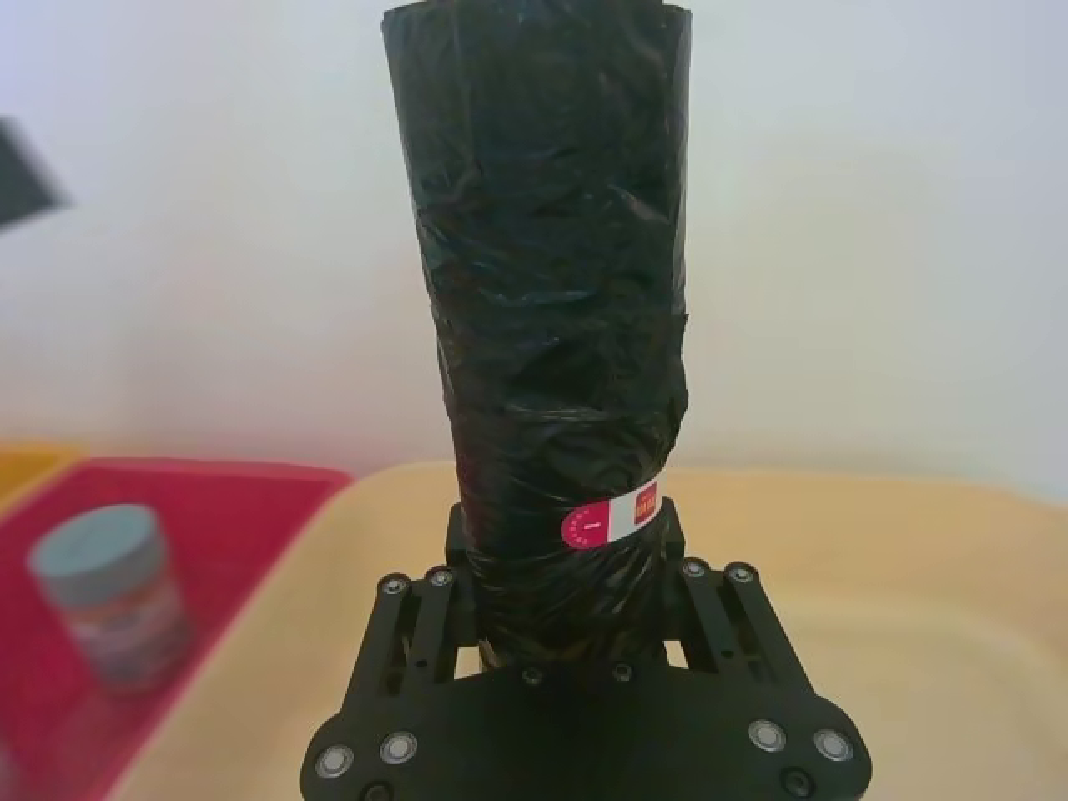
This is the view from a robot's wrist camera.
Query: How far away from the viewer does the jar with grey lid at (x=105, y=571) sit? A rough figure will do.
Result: 282 mm
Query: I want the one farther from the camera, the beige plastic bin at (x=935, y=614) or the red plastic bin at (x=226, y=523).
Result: the red plastic bin
